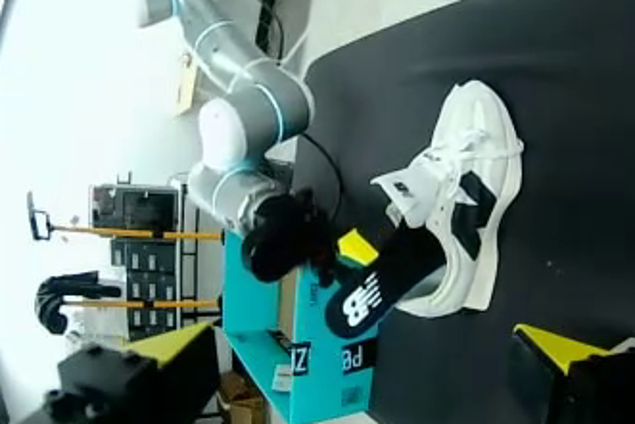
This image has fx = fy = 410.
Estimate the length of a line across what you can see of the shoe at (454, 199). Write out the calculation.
True size ≈ 24.3 cm
Edges: (438, 117), (476, 309)
Size in pixels = sqrt((476 - 438)^2 + (309 - 117)^2) = 196 px
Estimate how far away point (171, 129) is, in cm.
304.5
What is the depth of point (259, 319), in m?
0.957
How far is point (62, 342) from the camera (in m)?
2.655
